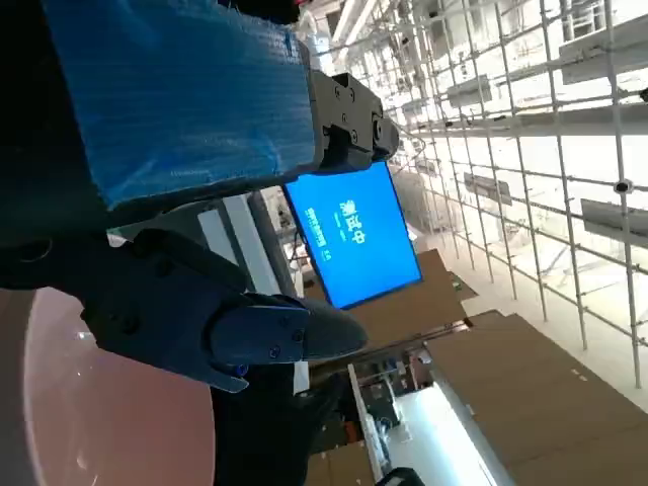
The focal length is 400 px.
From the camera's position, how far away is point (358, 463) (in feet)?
8.206

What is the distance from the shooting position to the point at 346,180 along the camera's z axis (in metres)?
1.288

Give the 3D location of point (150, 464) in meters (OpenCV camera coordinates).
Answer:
(-0.129, 0.163, 0.294)

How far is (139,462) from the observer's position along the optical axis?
295 mm

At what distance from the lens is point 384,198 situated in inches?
51.85

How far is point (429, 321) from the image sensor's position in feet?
12.603

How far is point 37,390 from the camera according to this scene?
25.7 cm

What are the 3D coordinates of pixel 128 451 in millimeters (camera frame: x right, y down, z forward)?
(-149, 157, 301)

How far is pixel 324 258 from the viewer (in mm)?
1356

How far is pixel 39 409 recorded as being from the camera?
255mm
